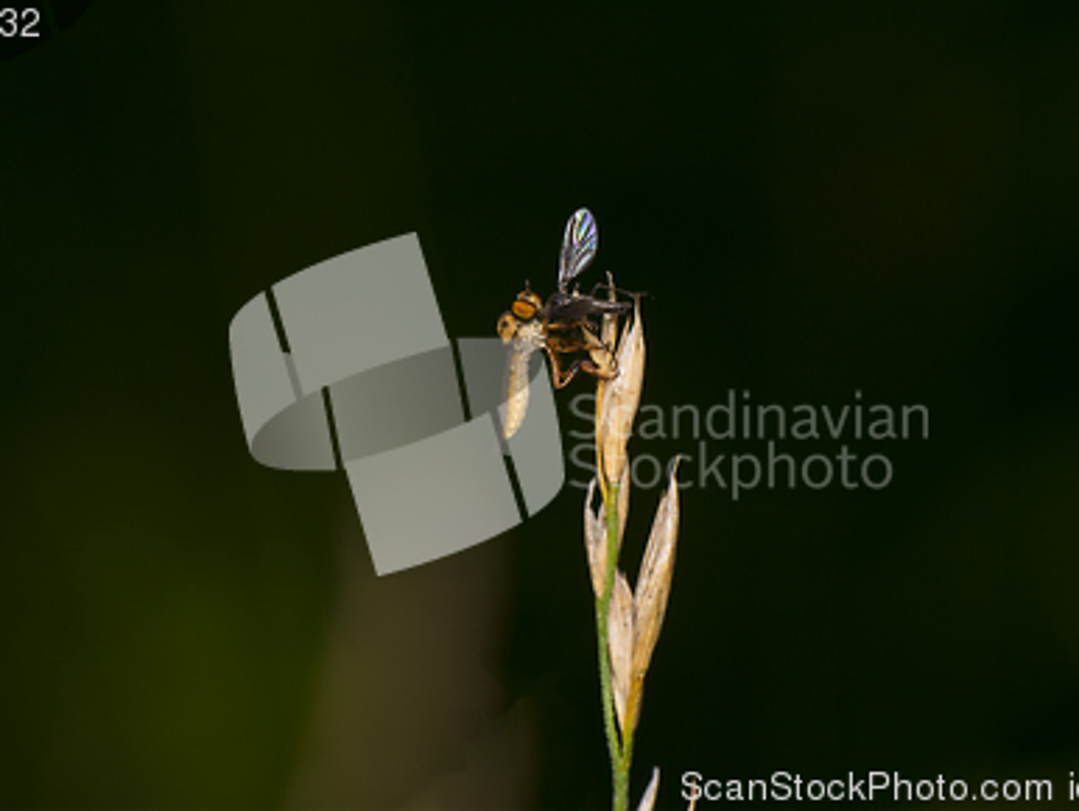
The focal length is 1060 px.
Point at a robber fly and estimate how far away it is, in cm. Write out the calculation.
Location: (557, 323)
Edge pixels: (510, 437), (594, 216)
Size in pixels = √((594 - 510)² + (437 - 216)²) = 236 px
Real size ≈ 1.0 cm
Depth = focal length · real size / size in pixels = 1060 · 1.0 / 236 = 4.5 cm
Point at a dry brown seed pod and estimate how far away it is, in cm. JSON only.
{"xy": [655, 580], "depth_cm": 4.5}
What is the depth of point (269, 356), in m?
0.061
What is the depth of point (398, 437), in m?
0.062
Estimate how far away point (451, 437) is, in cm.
6.2
